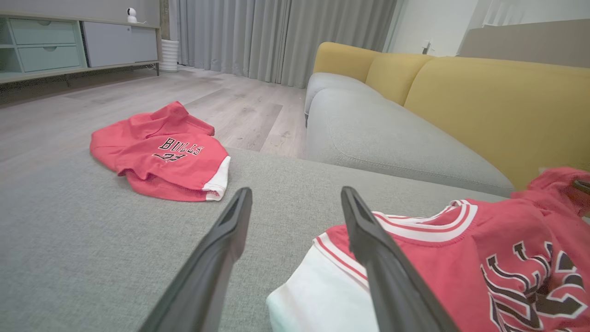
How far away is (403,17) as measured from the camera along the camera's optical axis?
263.8 cm

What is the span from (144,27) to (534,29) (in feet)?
9.544

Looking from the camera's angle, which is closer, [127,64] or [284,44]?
[127,64]

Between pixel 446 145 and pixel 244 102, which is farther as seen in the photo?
pixel 244 102

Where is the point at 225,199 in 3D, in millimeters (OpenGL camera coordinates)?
(-80, -26, -258)

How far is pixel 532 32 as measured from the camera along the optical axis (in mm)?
988

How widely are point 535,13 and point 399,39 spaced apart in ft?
4.996

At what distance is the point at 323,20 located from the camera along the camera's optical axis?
3088 millimetres

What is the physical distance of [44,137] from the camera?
3.290 ft

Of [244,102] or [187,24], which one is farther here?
[187,24]

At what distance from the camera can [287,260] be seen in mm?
200

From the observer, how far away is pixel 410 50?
2.288m

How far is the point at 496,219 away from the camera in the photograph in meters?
0.208

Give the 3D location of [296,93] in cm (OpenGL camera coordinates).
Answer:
(1.1, 109.7, -298.8)

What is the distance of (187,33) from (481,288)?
13.598 ft

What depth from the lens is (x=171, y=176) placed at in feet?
0.856

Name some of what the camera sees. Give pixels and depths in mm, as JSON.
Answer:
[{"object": "sleeve", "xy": [318, 299], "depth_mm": 172}, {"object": "wooden floor", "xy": [138, 91], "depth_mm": 1863}]

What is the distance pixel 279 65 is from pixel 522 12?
2739 millimetres
